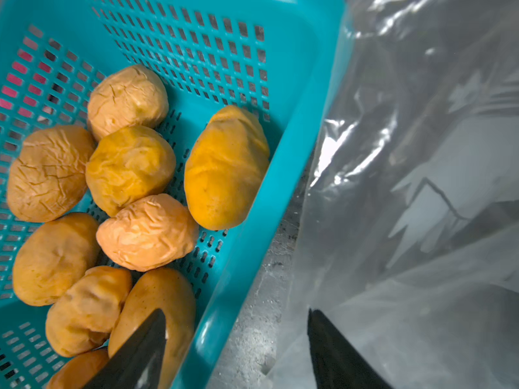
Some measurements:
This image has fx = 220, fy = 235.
What is the Euclidean distance from the gripper fingertips to the lone potato?
8.2 cm

What is the Euclidean distance from the gripper fingertips to the potatoes?
13.7 cm

